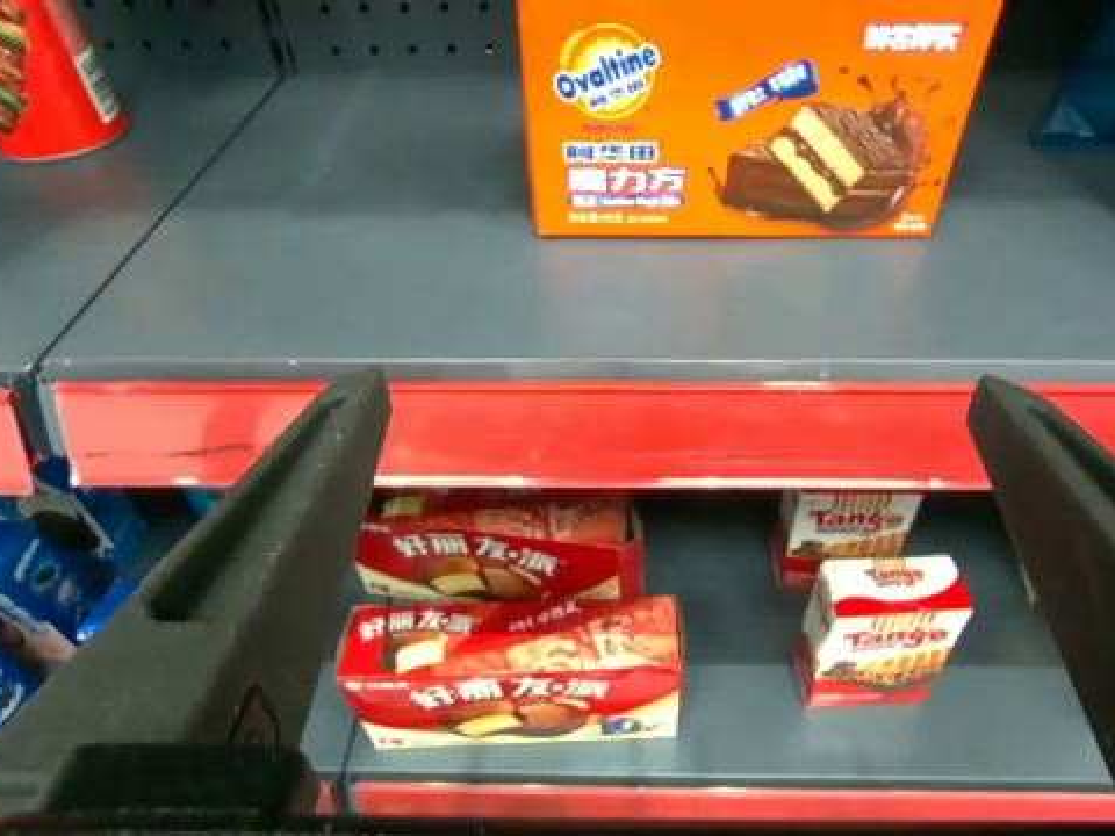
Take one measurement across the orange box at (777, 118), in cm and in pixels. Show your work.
Physical size ≈ 17.6 cm
Endpoints: (526, 118), (969, 118)
Size in the image = 969 − 526 = 443 px
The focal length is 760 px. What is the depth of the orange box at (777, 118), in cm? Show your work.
Distance = focal length × physical size / size in the image = 760 × 17.6 / 443 = 30.2 cm
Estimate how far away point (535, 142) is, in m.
0.314
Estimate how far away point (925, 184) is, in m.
0.319
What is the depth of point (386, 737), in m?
0.576
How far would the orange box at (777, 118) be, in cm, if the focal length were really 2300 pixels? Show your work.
Distance = focal length × physical size / size in the image = 2300 × 17.6 / 443 = 91.4 cm
